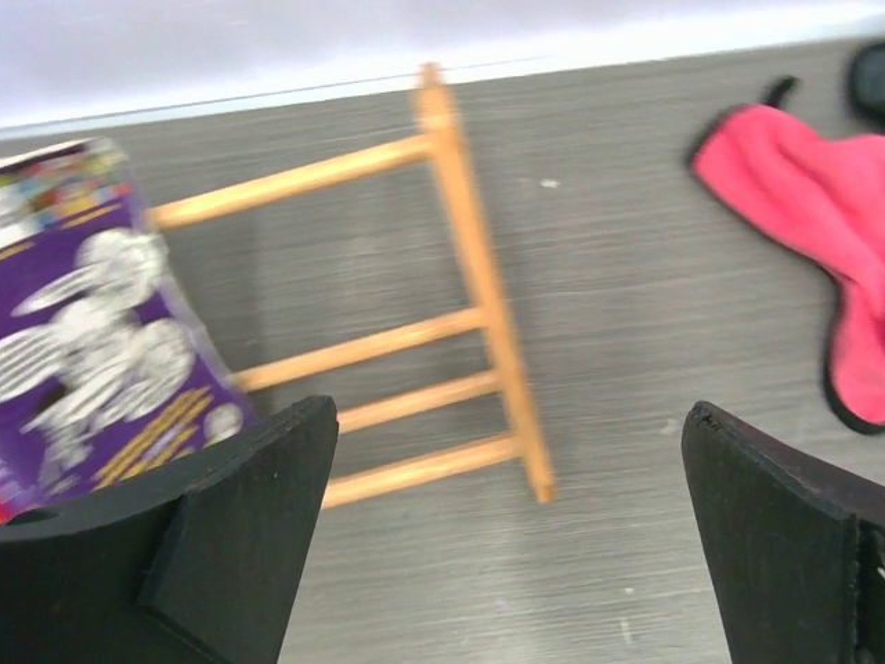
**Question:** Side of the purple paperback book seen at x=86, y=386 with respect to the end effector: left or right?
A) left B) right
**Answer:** A) left

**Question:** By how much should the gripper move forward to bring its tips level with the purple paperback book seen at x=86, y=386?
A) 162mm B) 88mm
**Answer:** B) 88mm

